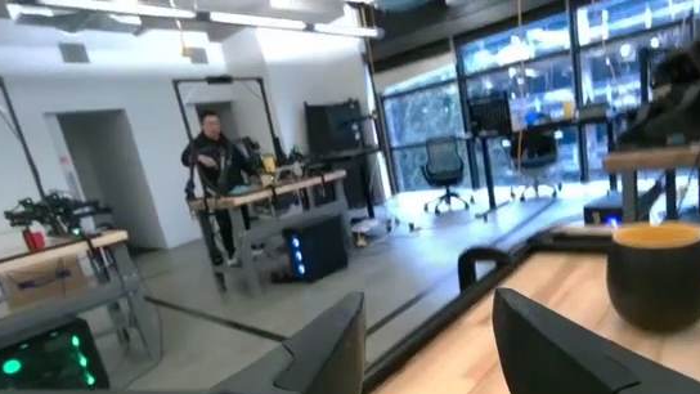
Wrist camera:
From the tips of the fingers, how far forward along the approach axis is the dark mug? (Unit: centimeters) Return JSON.

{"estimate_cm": 29.8}

To center the gripper on the dark mug, go left or right? Return JSON.

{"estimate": "right"}

